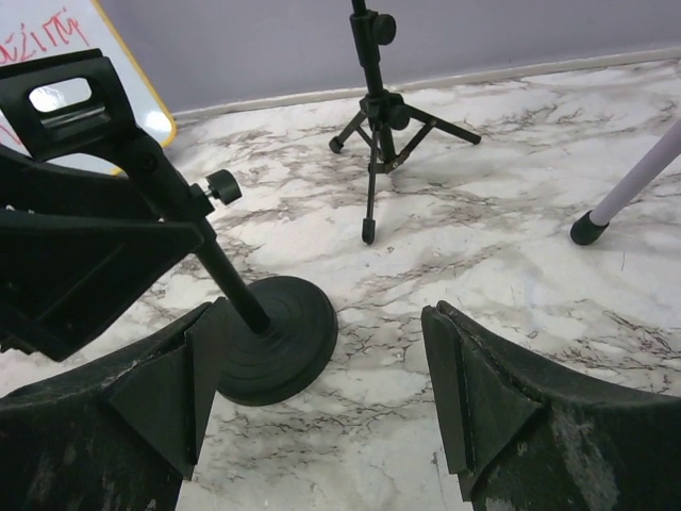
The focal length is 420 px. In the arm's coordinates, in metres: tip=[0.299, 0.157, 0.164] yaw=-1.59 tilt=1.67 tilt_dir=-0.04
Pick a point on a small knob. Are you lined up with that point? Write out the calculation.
Small knob: at (223, 186)
Spot straight below the gripper: (403, 463)
Offset right in the picture ≈ -0.067 m
Offset up in the picture ≈ 0.110 m
Picture right, in the arm's axes = (cos(yaw), sin(yaw)) = (cos(-1.59), sin(-1.59)) = (-0.019, -1.000)
Picture up, in the arm's axes = (-sin(yaw), cos(yaw)) = (1.000, -0.019)
Move = offset right × picture right + offset up × picture up = -0.067 × (-0.019, -1.000) + 0.110 × (1.000, -0.019) = (0.111, 0.065) m
Target = tip + move = (0.299, 0.157) + (0.111, 0.065) = (0.410, 0.222) m
Distance to move = √(0.111² + 0.065²) = 0.129 m
Lined up (within 0.02 m)? 0.129 ≥ 0.02, so no
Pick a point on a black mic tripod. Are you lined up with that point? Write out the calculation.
Black mic tripod: at (386, 111)
Spot straight below the gripper: (403, 463)
Offset right in the picture ≈ 0.031 m (measured in the arm's xy plane; from this camera angle, the point appears left of the landing spot)
Offset up in the picture ≈ 0.268 m
Picture right, in the arm's axes = (cos(yaw), sin(yaw)) = (cos(-1.59), sin(-1.59)) = (-0.019, -1.000)
Picture up, in the arm's axes = (-sin(yaw), cos(yaw)) = (1.000, -0.019)
Move = offset right × picture right + offset up × picture up = 0.031 × (-0.019, -1.000) + 0.268 × (1.000, -0.019) = (0.267, -0.036) m
Target = tip + move = (0.299, 0.157) + (0.267, -0.036) = (0.566, 0.121) m
Distance to move = √(0.267² + (-0.036)²) = 0.269 m
Lined up (within 0.02 m)? 0.269 ≥ 0.02, so no
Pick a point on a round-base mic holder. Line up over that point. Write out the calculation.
Round-base mic holder: at (272, 364)
Spot straight below the gripper: (403, 463)
Offset right in the picture ≈ -0.085 m
Offset up in the picture ≈ 0.071 m
Picture right, in the arm's axes = (cos(yaw), sin(yaw)) = (cos(-1.59), sin(-1.59)) = (-0.019, -1.000)
Picture up, in the arm's axes = (-sin(yaw), cos(yaw)) = (1.000, -0.019)
Move = offset right × picture right + offset up × picture up = -0.085 × (-0.019, -1.000) + 0.071 × (1.000, -0.019) = (0.073, 0.084) m
Target = tip + move = (0.299, 0.157) + (0.073, 0.084) = (0.372, 0.241) m
Distance to move = √(0.073² + 0.084²) = 0.111 m
Already lined up (within 0.02 m)? 0.111 ≥ 0.02, so no
